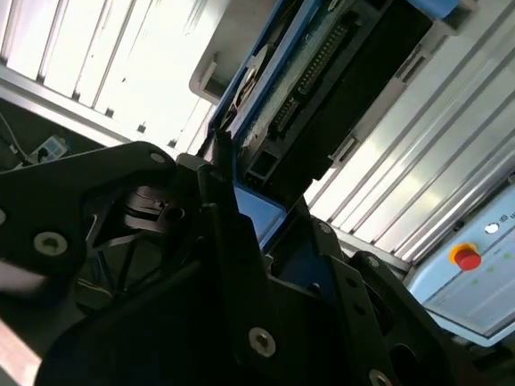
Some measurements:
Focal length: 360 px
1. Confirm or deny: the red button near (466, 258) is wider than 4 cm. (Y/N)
N
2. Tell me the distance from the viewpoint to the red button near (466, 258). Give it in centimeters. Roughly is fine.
46
